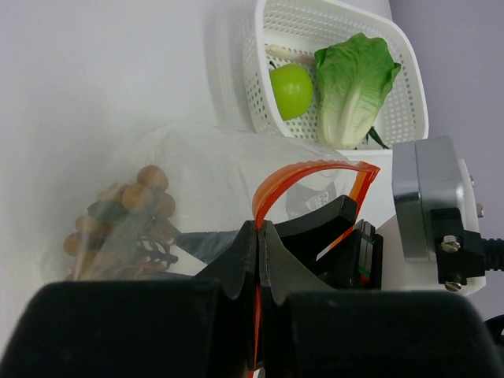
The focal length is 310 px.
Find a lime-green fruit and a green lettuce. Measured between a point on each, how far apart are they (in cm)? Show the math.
Lime-green fruit: at (291, 82), depth ≈ 40.0 cm
Green lettuce: at (357, 70), depth ≈ 45.3 cm
Offset across the image ≈ 11.1 cm
Depth offset = 45.3 − 40.0 = 5.3 cm
Total distance = √(offset across the image² + depth offset²) = √(11.1² + 5.3²) = 12.3 cm
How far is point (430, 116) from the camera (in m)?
0.692
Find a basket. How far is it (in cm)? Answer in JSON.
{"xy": [303, 27], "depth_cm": 49.3}
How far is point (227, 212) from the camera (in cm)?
39.3
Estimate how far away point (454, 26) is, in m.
0.636
